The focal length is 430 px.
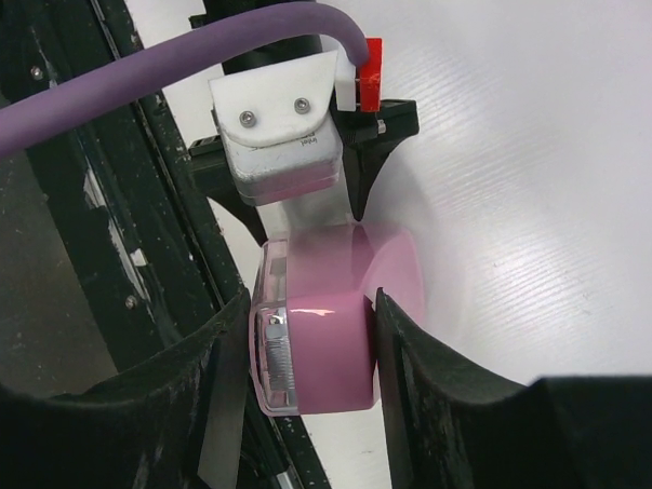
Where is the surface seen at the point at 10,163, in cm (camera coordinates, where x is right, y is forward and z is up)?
(-31.6, 42.6, 8.1)

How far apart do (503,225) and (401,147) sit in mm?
97

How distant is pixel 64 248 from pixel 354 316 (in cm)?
38.8

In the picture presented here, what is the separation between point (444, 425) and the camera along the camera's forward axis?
0.058 m

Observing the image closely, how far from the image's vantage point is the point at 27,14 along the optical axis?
412 mm

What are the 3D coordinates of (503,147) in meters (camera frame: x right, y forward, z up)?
(0.131, 0.311, 0.072)

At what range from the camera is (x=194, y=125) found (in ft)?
1.218

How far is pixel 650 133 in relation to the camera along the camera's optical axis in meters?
0.286

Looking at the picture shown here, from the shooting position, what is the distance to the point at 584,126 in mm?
296

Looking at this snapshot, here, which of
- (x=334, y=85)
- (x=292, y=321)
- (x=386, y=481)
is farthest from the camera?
(x=386, y=481)

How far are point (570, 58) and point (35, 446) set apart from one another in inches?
14.12

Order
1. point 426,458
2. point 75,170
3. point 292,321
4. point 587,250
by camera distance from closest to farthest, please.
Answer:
1. point 426,458
2. point 292,321
3. point 587,250
4. point 75,170

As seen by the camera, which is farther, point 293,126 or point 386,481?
point 386,481

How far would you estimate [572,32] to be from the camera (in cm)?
29.5

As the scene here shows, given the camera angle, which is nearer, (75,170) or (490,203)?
(490,203)

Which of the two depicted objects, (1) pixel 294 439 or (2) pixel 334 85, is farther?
(1) pixel 294 439

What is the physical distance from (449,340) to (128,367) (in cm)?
29.6

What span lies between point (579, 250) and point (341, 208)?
17.9 centimetres

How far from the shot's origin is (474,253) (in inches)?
12.57

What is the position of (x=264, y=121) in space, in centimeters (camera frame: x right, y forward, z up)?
(-2.1, 14.9, 4.3)

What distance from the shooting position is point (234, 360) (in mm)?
113

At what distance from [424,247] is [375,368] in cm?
20.1

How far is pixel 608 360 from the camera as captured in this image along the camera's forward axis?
299 mm
